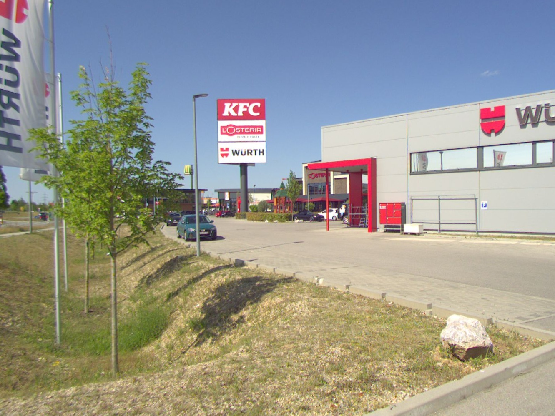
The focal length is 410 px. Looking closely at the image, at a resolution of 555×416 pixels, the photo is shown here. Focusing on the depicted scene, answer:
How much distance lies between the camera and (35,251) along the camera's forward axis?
23.7 metres

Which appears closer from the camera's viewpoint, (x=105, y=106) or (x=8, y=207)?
(x=105, y=106)

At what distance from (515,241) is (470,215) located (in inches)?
180

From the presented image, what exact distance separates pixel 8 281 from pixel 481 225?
20185 millimetres

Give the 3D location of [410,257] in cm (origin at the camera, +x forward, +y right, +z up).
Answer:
(1316, 433, -155)

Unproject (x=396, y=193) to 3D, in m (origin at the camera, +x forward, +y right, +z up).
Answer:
(23.90, 7.00, 0.80)

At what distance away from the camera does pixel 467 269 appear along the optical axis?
34.6 feet

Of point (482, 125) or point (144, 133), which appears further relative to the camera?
point (482, 125)

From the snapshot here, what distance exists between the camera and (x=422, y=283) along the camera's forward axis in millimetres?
8986

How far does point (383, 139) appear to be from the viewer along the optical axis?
961 inches

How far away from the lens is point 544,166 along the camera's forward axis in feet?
61.2

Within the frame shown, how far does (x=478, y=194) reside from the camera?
20.8 m

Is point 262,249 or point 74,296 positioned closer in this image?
point 74,296

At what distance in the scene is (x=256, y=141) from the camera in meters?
70.0

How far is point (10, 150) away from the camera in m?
9.44

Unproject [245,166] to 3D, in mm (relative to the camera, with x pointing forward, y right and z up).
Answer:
(71519, -5334, 6739)

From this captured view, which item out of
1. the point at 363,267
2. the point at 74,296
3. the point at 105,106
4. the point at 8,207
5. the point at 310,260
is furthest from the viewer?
the point at 8,207

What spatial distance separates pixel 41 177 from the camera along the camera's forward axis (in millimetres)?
6908

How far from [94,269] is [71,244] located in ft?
41.3

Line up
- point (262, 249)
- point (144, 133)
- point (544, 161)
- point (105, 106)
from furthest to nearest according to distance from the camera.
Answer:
1. point (544, 161)
2. point (262, 249)
3. point (144, 133)
4. point (105, 106)

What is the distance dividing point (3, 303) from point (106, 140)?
23.3 feet

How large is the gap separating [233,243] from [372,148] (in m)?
10.3

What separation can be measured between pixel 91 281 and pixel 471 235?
17225mm
